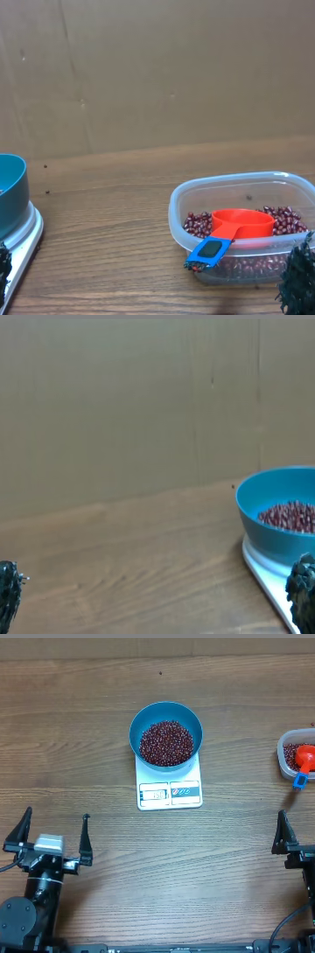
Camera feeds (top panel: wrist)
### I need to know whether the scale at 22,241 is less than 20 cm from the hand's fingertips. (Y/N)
N

